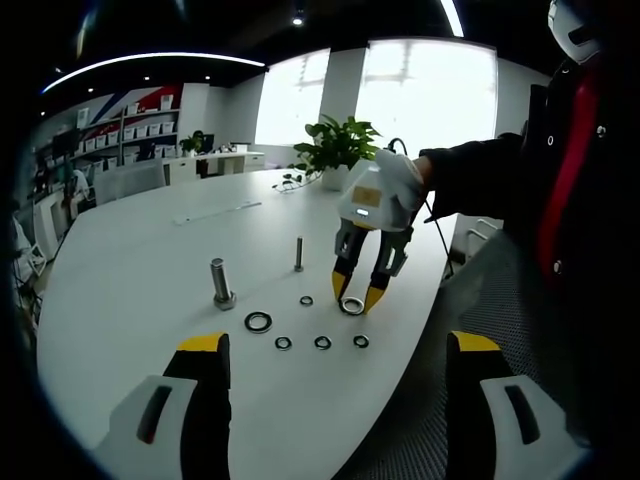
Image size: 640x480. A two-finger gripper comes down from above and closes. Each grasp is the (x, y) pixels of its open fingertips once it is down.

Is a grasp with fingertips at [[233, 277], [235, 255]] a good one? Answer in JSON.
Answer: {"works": false, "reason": "finger_hits_object"}

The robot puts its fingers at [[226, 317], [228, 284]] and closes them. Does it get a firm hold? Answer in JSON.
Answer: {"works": false, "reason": "finger_hits_object"}

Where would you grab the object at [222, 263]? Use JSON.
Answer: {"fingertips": [[208, 292], [235, 275]]}

